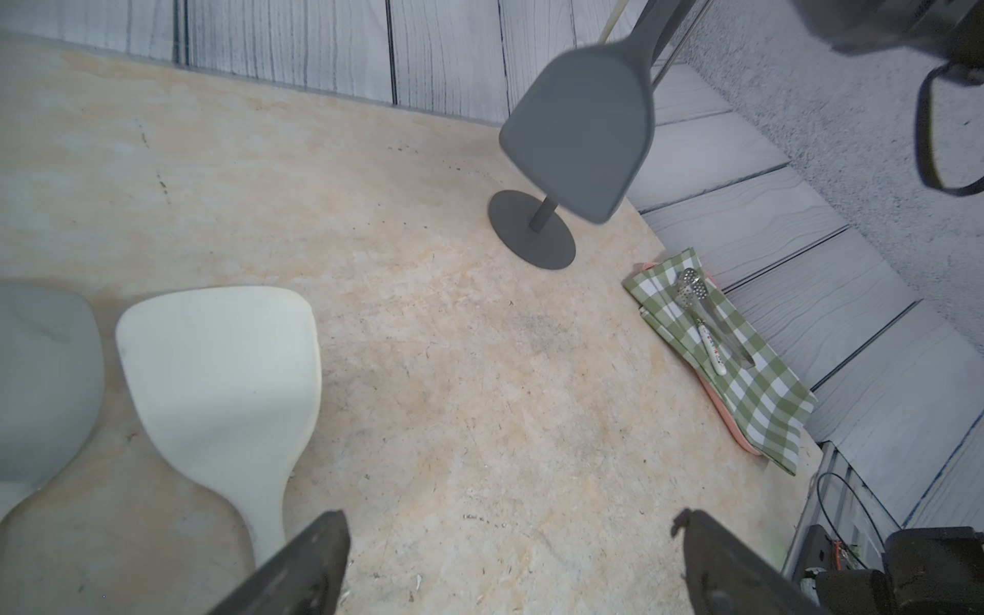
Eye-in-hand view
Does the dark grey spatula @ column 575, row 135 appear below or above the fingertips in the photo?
above
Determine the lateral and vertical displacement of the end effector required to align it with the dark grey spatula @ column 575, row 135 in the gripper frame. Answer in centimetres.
right: 5.4 and up: 9.1
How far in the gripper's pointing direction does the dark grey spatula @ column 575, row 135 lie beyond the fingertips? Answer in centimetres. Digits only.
23.0
